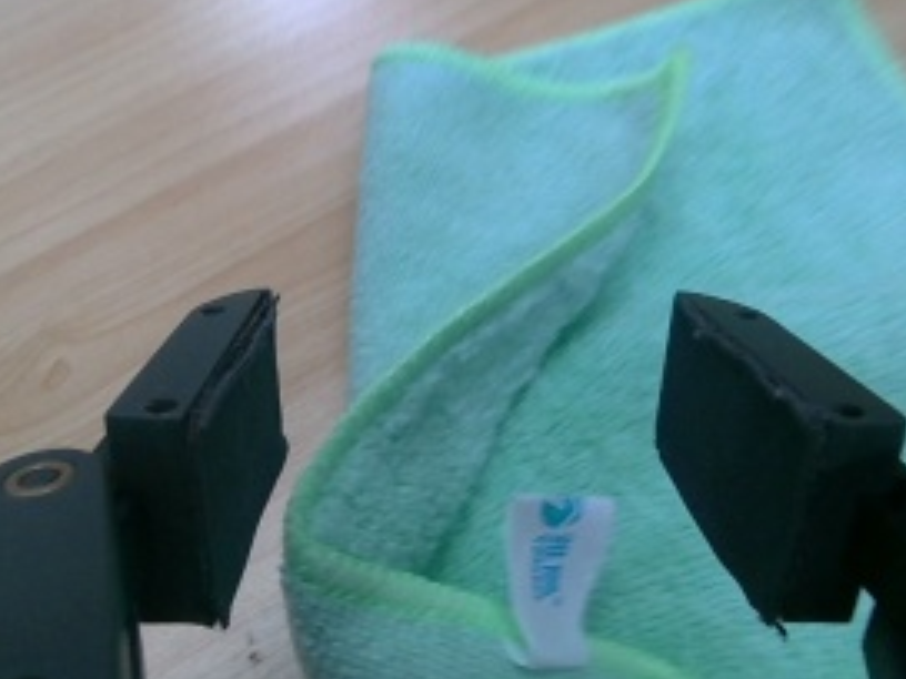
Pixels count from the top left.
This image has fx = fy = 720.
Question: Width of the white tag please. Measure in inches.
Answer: 0.7 inches

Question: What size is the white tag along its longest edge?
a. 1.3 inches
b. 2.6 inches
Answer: a. 1.3 inches

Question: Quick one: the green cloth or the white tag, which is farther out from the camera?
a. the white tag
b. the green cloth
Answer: b. the green cloth

